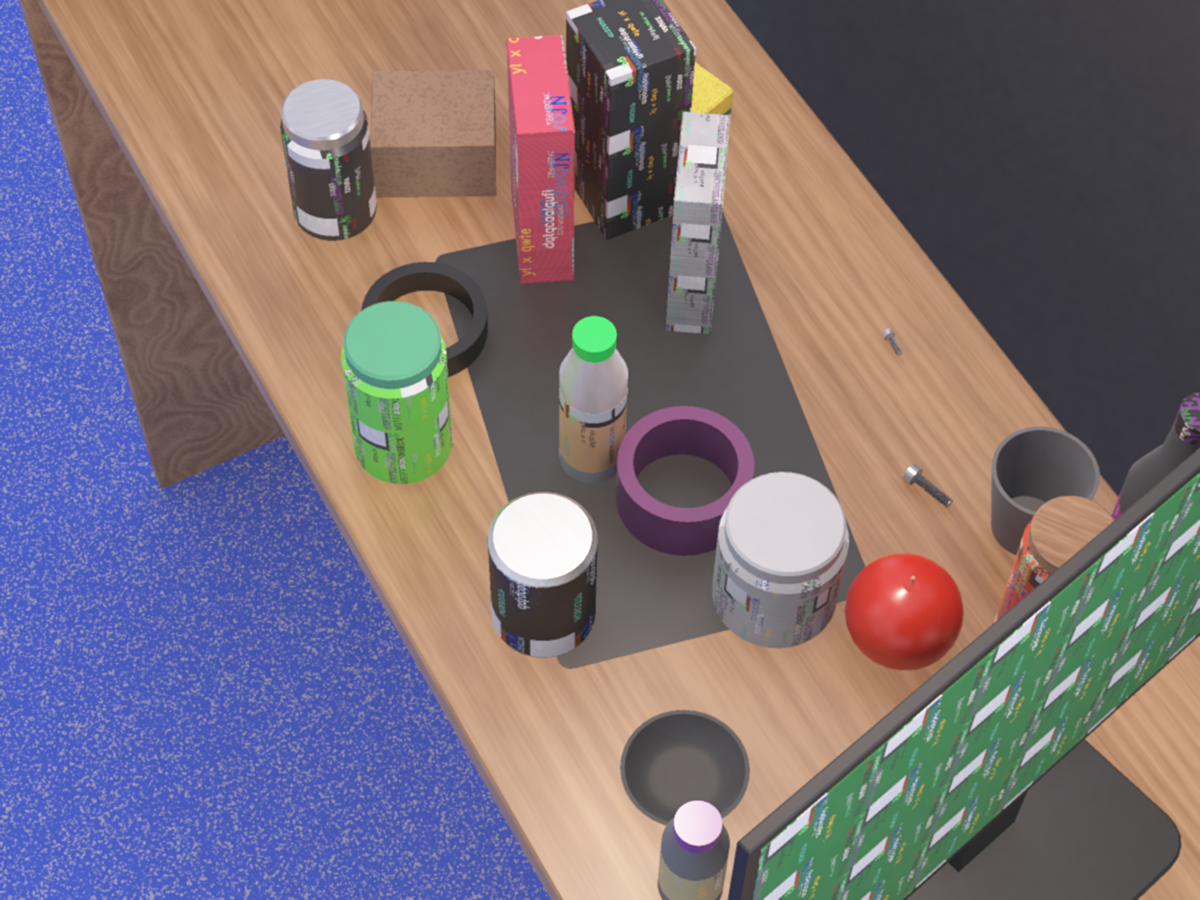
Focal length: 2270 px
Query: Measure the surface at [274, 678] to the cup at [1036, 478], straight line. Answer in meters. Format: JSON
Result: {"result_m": 1.12}
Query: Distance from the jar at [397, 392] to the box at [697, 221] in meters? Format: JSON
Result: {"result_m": 0.25}
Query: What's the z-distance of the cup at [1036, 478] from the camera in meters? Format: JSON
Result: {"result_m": 1.65}
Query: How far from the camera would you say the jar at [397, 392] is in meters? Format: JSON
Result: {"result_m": 1.57}
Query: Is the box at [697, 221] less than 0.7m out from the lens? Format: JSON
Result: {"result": false}
